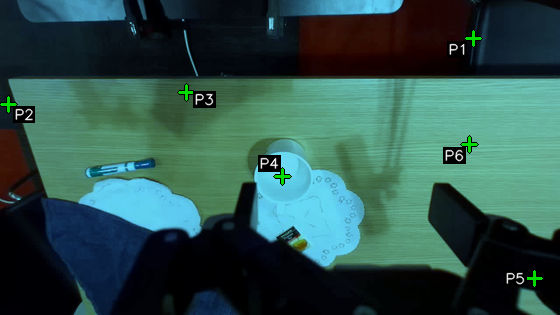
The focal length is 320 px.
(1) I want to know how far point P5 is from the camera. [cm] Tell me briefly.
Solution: 11.3 cm.
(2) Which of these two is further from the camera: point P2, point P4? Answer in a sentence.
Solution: It's point P2.
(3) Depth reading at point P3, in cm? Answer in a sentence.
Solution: The depth is 55.0 cm.
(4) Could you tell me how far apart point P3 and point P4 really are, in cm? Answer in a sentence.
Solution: That's roughly 22.4 cm.
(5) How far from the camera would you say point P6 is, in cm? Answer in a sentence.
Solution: Point P6 sits about 59.6 cm away.
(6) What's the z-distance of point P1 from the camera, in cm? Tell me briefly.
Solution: Somewhere near 109.8 cm.
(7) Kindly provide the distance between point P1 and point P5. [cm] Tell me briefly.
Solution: About 122.2 cm, straight-line.
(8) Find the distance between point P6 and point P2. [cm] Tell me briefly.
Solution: About 176.8 cm apart.
